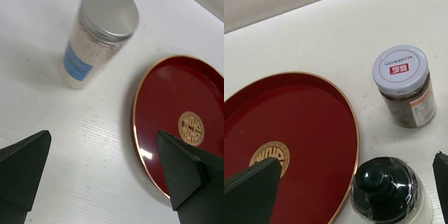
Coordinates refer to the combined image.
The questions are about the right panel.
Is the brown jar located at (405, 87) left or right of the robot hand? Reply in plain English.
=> Measured against the claw, the brown jar located at (405, 87) lies right.
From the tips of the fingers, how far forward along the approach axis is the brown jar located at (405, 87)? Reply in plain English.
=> The remaining forward travel before the fingers are even with the brown jar located at (405, 87) is 132 millimetres.
